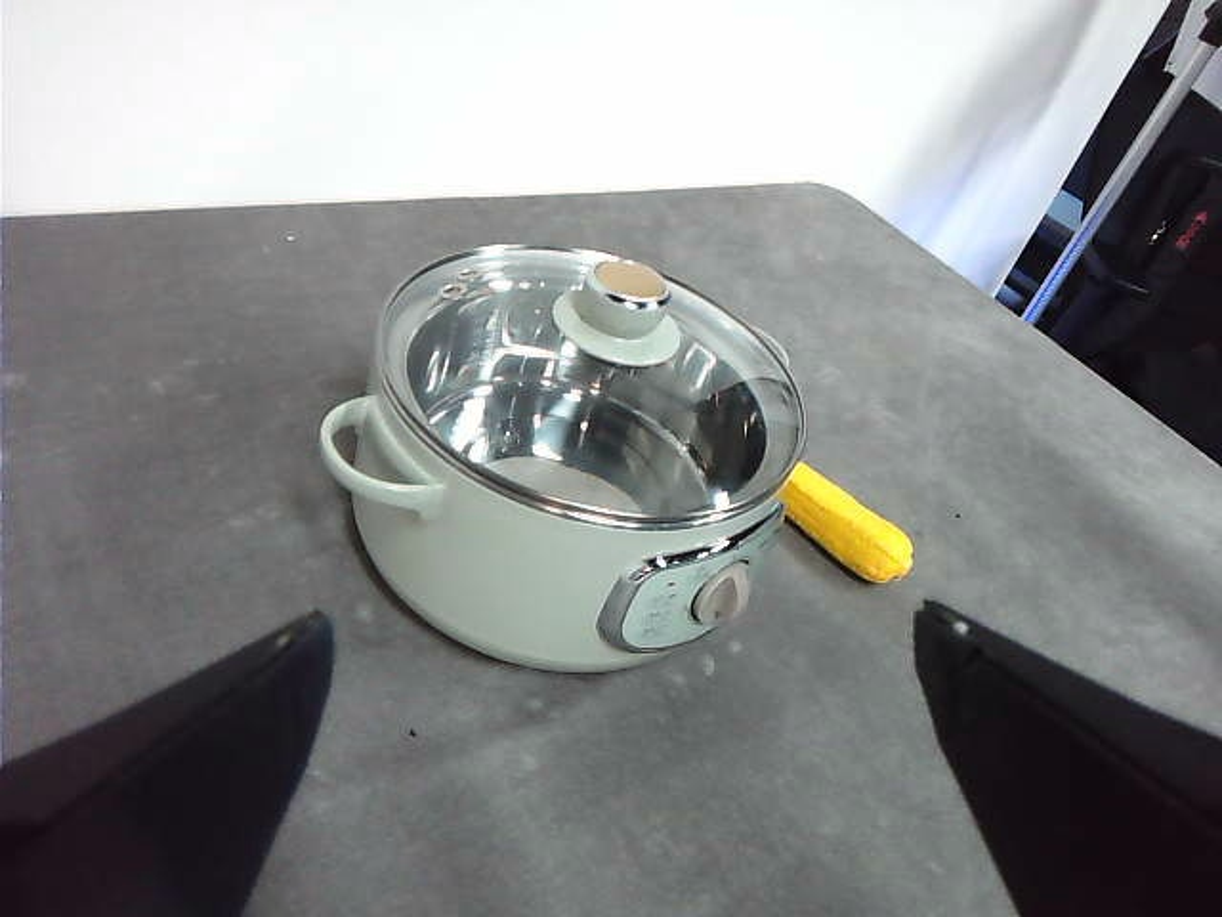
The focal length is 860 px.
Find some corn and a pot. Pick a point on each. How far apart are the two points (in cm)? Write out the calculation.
Corn: pixel (846, 522), depth ≈ 59.6 cm
Pot: pixel (556, 554), depth ≈ 40.1 cm
Offset across the image ≈ 18.4 cm
Depth offset = 59.6 - 40.1 = 19.5 cm
Distance = sqrt(offset across the image^2 + depth offset^2) = sqrt(18.4^2 + 19.5^2) = 26.8 cm
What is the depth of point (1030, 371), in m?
0.921
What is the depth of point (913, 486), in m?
0.714
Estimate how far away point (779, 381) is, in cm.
52.2
